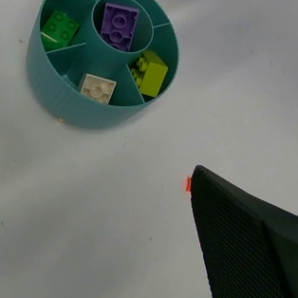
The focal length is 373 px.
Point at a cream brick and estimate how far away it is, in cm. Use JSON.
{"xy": [98, 86], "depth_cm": 36.4}
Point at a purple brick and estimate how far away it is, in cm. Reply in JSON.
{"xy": [119, 23], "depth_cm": 35.3}
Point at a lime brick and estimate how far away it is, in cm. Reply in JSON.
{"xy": [150, 73], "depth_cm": 34.6}
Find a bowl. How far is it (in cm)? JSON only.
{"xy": [80, 113], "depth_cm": 36.4}
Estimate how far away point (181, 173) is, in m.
0.450
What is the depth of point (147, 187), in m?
0.428
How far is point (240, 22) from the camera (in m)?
0.572
